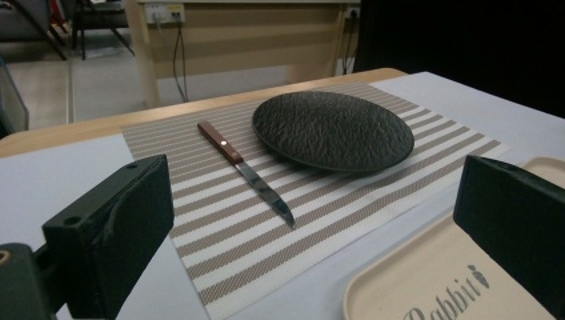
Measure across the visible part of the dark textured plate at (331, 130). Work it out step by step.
Actual span ≈ 20.3 cm
Edge pixels: (253, 115), (412, 147)
Span in pixels = sqrt((412 - 253)^2 + (147 - 115)^2) = 162 px
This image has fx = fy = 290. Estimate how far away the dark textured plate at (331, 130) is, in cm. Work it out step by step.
Depth = focal length * actual span / span in pixels = 290 * 20.3 / 162 = 36.3 cm
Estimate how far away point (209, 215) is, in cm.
26.4
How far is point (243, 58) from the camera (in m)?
1.719
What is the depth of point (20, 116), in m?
1.374
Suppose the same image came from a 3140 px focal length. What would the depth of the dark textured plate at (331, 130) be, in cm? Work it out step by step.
Depth = focal length * actual span / span in pixels = 3140 * 20.3 / 162 = 393.5 cm
